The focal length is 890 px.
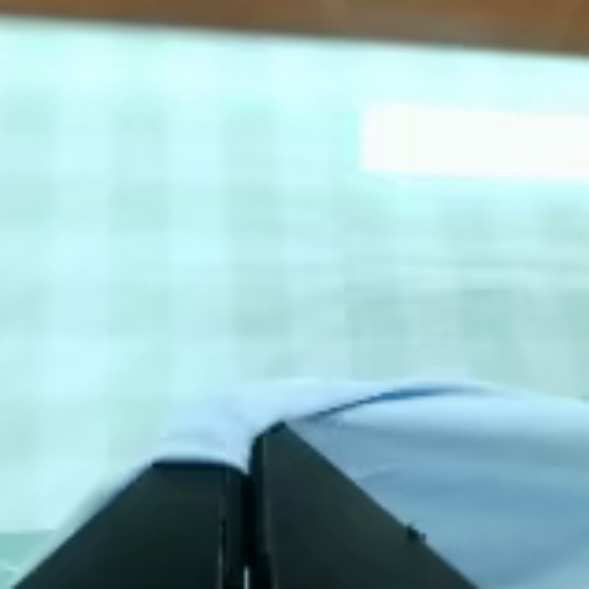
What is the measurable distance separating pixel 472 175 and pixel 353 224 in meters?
0.103

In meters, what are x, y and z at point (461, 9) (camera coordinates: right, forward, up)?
(0.131, 0.711, 0.225)

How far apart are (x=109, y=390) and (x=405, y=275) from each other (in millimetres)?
211

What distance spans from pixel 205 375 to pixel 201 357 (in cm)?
1.2

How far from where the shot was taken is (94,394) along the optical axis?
0.516m

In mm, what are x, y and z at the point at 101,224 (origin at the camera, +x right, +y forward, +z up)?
(-123, 566, 45)

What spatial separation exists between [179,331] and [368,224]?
0.506ft

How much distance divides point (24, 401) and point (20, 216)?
123 millimetres

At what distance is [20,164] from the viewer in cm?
57.1

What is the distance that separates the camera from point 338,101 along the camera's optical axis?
0.648 m

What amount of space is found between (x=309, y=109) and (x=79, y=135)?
0.164 meters

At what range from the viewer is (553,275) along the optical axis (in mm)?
625

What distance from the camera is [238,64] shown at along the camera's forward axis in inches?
25.34

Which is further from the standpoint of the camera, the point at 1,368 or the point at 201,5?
the point at 201,5

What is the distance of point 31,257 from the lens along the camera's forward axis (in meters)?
0.545

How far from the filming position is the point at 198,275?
0.565 m

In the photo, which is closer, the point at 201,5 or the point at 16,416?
the point at 16,416

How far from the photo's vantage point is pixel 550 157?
669 mm

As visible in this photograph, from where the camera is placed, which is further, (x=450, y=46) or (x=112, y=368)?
(x=450, y=46)

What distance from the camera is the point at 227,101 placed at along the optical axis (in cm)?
62.8

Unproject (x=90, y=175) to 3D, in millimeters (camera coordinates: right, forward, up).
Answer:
(-133, 579, 78)
